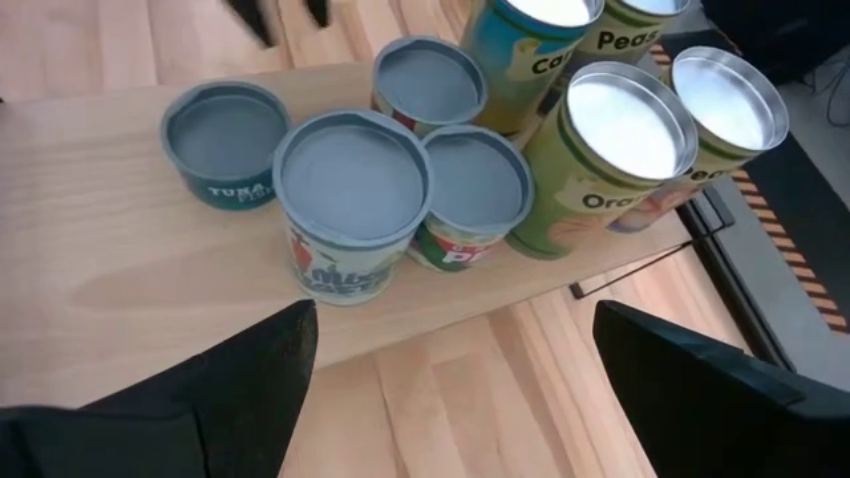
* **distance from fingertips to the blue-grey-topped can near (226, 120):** 0.19 metres
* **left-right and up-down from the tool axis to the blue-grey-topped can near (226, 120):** left 0.12 metres / up 0.04 metres
